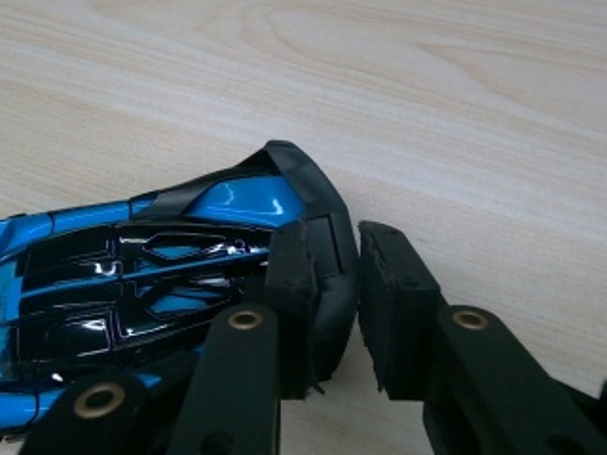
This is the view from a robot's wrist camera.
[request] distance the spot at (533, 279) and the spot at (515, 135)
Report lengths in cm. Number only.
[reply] 5.6
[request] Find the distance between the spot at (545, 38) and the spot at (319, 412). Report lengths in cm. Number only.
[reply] 17.4
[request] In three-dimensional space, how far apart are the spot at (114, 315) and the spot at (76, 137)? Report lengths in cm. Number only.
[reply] 11.3
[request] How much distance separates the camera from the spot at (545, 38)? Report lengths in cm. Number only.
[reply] 17.3
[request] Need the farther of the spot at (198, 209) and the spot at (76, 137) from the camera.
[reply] spot at (76, 137)
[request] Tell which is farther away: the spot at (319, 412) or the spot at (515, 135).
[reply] spot at (515, 135)
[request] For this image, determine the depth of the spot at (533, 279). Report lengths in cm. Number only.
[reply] 13.4
